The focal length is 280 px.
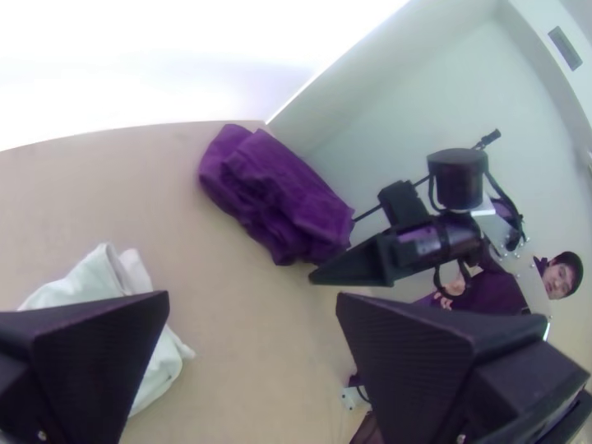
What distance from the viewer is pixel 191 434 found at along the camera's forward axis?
27.5 centimetres

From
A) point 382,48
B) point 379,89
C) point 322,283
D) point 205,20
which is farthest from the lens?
point 379,89

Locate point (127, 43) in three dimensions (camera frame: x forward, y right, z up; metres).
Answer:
(0.357, -0.279, 0.320)

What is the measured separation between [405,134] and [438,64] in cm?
53.2

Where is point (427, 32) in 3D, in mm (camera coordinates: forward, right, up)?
(1048, 681, 908)

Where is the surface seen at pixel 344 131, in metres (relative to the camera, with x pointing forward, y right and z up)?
(1.901, 0.349, 0.630)

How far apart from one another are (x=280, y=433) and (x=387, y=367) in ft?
1.374

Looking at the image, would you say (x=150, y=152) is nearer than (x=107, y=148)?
No

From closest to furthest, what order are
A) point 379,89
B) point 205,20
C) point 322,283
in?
point 322,283 → point 205,20 → point 379,89

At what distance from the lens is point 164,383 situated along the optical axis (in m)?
0.286

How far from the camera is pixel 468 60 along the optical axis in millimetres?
1300

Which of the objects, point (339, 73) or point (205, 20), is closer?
point (205, 20)

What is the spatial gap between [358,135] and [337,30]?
1.180 meters

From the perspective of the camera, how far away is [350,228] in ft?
1.979

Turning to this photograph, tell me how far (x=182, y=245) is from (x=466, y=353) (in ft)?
1.378

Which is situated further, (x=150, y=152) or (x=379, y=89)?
(x=379, y=89)

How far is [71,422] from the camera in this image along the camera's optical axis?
0.119ft

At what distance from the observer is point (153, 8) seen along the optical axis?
1.083 ft

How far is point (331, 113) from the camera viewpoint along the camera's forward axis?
1479mm

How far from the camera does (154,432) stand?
0.798 ft

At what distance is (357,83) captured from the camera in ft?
4.116

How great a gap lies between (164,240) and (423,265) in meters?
0.350

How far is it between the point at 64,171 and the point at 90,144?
0.237 ft
